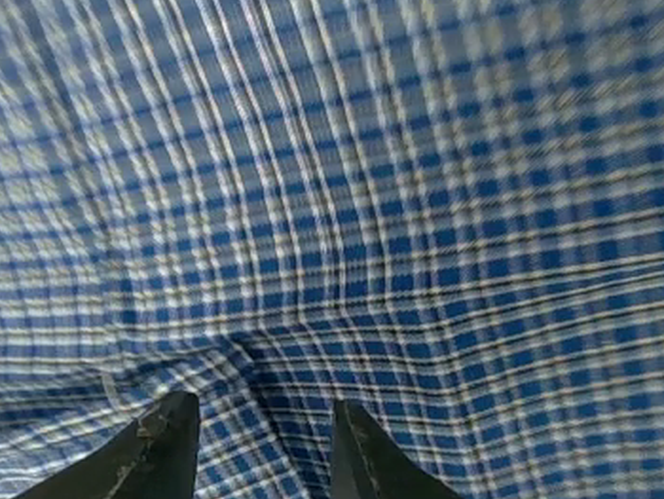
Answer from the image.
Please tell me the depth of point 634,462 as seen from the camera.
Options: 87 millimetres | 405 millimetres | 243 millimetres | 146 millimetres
146 millimetres

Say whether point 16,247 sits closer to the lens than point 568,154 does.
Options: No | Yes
No

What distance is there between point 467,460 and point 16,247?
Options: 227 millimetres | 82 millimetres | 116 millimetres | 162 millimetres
116 millimetres

